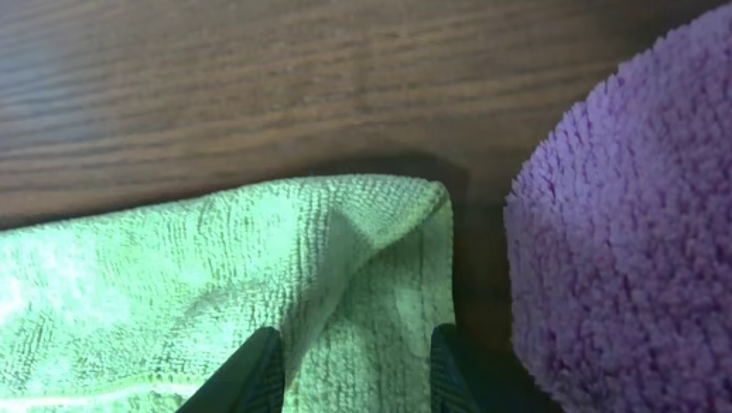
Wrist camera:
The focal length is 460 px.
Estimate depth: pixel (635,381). 71 mm
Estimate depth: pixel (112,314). 136 mm
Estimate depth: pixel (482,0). 144 mm
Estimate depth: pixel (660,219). 79 mm
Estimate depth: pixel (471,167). 133 mm
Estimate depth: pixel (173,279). 129 mm
